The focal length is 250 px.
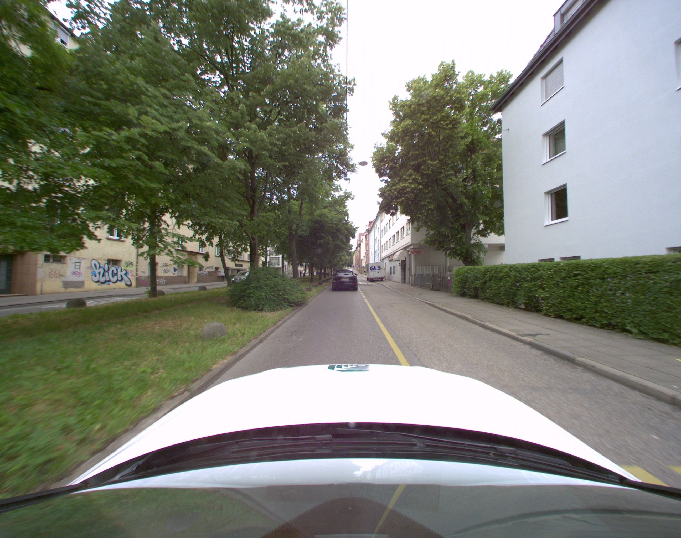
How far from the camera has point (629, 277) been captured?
18.5 feet

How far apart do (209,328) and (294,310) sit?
4141mm

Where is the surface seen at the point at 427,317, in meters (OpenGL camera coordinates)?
(2.67, -1.61, -8.27)

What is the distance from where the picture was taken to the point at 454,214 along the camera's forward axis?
18121 millimetres

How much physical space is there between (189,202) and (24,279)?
17040mm

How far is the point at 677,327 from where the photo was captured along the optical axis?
4.85m

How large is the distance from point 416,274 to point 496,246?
29.7ft

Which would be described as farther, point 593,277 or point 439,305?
point 439,305

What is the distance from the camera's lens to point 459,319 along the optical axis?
814 centimetres

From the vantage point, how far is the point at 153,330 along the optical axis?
17.5 feet

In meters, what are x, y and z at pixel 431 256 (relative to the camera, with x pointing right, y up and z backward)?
(9.36, 1.21, -27.56)

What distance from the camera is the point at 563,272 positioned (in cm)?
736

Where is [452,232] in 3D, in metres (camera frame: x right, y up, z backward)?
(7.48, 2.40, -17.87)

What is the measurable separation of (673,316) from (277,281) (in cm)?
975

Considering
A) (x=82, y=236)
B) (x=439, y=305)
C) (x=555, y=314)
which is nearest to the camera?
(x=82, y=236)

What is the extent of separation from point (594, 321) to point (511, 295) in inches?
134

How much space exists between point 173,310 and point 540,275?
37.8 feet

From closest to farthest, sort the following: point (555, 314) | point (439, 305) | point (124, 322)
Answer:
point (124, 322) → point (555, 314) → point (439, 305)

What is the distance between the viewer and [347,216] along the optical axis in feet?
94.0

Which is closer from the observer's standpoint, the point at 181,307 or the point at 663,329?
the point at 663,329

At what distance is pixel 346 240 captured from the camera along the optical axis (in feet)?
94.3

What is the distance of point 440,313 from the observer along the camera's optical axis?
9.27 m

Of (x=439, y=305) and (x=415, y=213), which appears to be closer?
(x=439, y=305)
